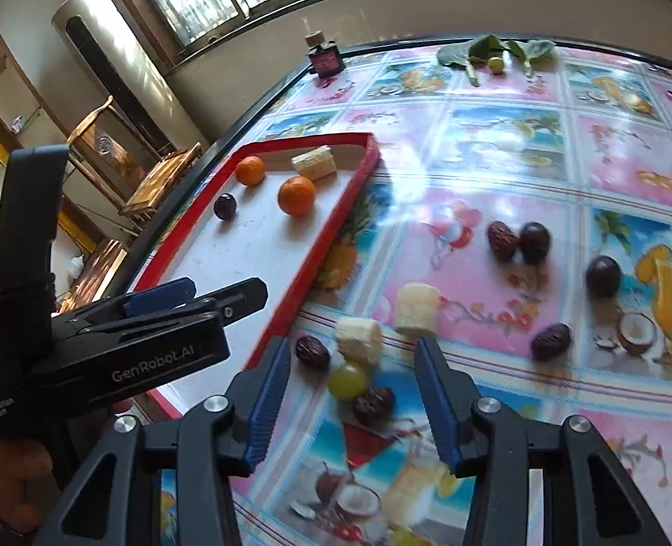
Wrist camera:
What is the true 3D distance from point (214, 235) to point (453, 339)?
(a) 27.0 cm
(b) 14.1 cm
(a)
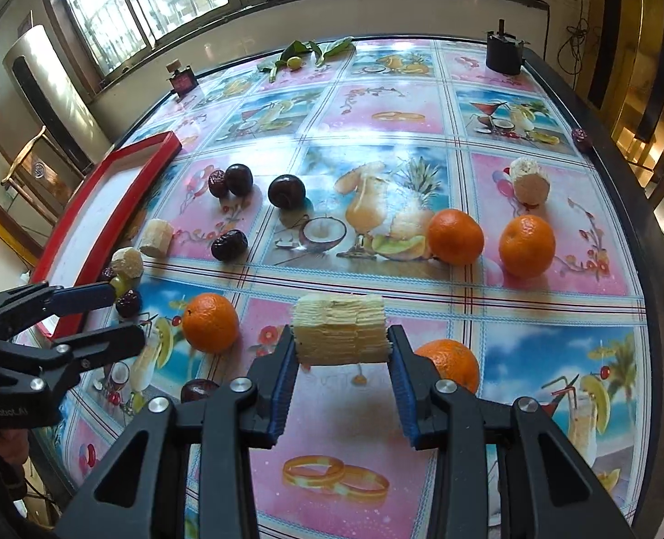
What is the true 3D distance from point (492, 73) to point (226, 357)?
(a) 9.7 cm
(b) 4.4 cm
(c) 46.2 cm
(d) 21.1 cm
(c)
